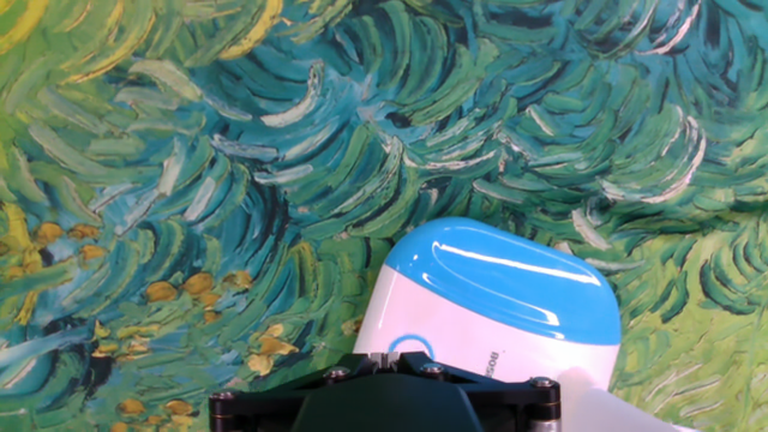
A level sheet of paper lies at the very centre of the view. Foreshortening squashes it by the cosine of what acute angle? 10 deg
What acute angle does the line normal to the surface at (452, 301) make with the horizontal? 83 deg
